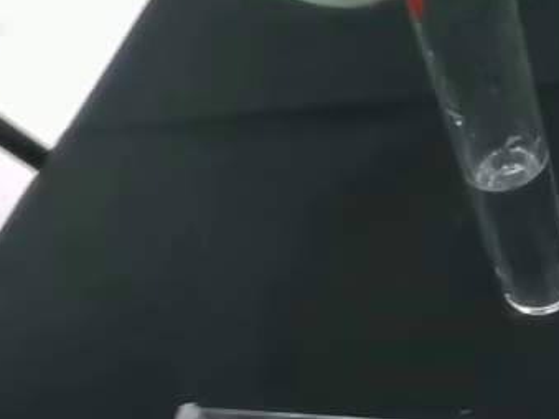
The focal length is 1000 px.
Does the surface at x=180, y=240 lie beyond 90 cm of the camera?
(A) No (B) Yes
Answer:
(A) No
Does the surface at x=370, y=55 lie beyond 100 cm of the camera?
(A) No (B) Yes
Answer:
(A) No
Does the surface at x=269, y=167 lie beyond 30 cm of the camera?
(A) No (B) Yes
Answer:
(B) Yes
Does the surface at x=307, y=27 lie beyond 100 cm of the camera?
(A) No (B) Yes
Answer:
(A) No
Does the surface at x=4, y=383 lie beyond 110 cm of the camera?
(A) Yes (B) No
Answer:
(B) No
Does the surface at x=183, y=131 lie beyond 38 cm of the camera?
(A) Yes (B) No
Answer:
(A) Yes
